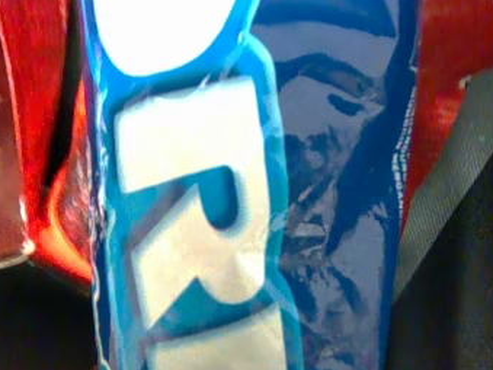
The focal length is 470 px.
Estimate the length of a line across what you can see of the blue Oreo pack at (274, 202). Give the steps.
True size ≈ 3.8 cm
Opposite edges: (92, 202), (400, 202)
Size in the image = 400 - 92 = 308 px
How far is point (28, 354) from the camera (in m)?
0.131
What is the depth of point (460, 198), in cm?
13.0
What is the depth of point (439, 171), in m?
0.129
